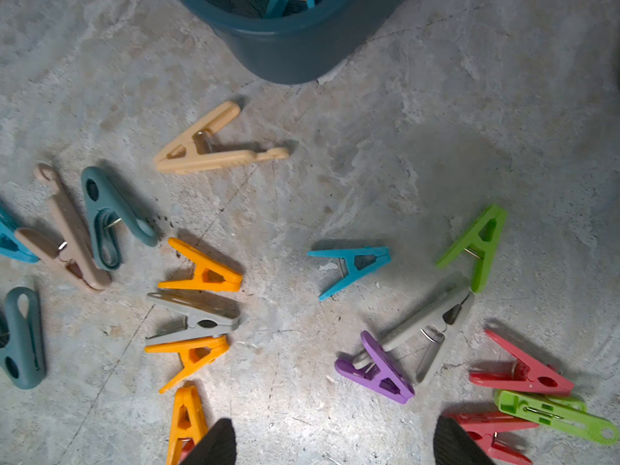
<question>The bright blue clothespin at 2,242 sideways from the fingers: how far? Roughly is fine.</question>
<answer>199 millimetres to the left</answer>
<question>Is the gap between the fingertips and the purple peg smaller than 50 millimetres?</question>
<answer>no</answer>
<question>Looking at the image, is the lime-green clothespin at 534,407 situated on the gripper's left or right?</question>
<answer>right</answer>
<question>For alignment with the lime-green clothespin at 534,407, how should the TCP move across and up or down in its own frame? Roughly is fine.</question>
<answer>117 millimetres to the right, 56 millimetres down</answer>
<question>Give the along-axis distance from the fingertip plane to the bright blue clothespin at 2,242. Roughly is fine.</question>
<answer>about 105 millimetres</answer>
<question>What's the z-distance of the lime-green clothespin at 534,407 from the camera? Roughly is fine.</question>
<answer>about 170 millimetres</answer>
